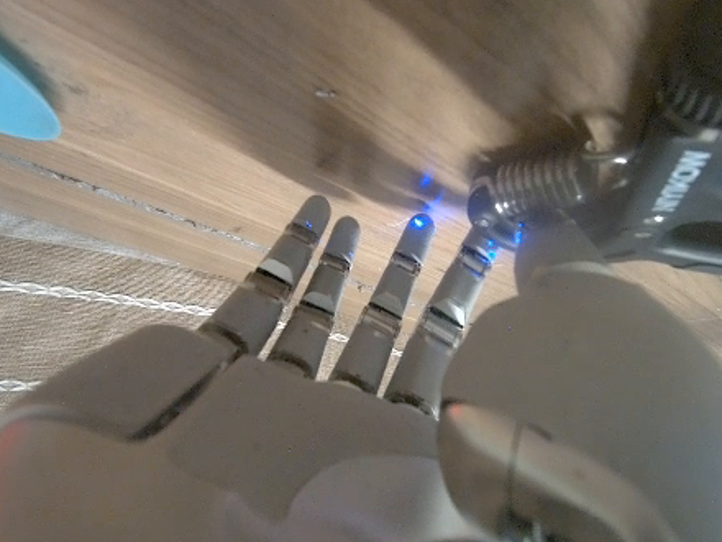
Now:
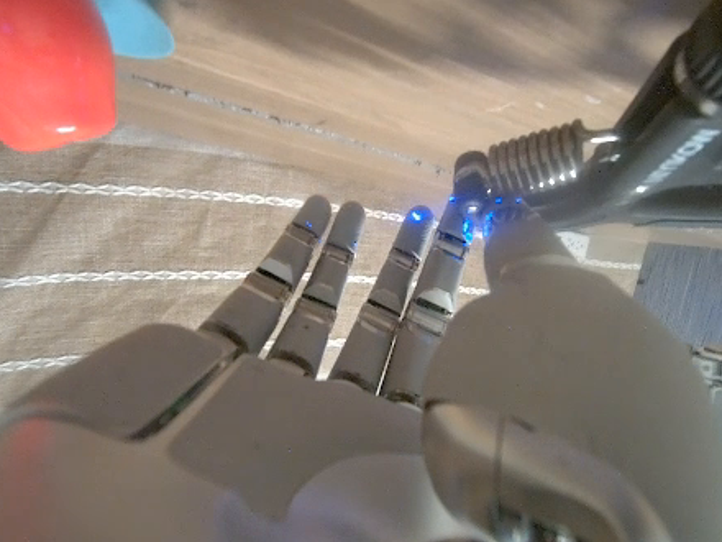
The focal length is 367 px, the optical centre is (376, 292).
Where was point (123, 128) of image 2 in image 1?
[33, 224]
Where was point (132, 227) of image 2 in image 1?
[13, 328]
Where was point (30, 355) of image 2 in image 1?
out of view
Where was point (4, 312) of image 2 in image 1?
out of view
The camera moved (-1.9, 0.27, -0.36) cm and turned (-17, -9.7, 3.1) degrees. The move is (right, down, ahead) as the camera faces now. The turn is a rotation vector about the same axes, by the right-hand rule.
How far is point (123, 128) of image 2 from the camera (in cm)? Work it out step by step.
In image 1: (33, 224)
Lens distortion: small, but non-square pixels can throw off triangulation
Depth ≈ 46.1 cm
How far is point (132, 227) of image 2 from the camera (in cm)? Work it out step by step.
In image 1: (13, 328)
Lens distortion: small
Corrected for the turn = (13, 328) rotated by (17, 9.7, -3.1) degrees = (116, 236)
Shift in x = 116 - 132 = -16 px
Pixels from centre = 116 - 376 = -260 px
Depth = (focal length × move right - pixels from centre × move ahead) / shift = (367 × (-1.9) - (-260) × (-0.36)) / (-16) = (-697.3 - 93.6) / (-16) = -790.9 / (-16) = 49.4 cm
